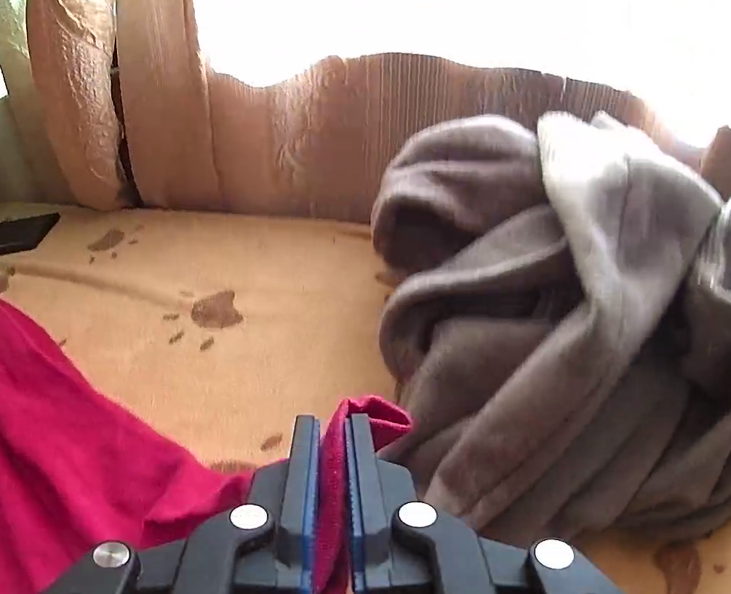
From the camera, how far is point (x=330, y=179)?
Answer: Close to 403 millimeters.
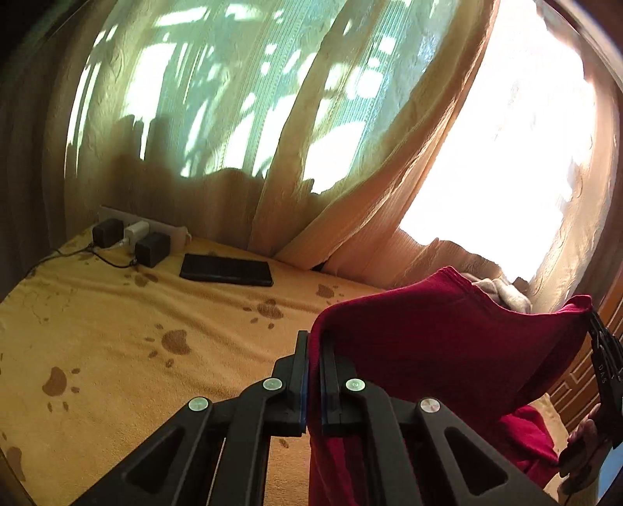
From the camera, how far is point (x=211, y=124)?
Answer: Close to 343 millimeters.
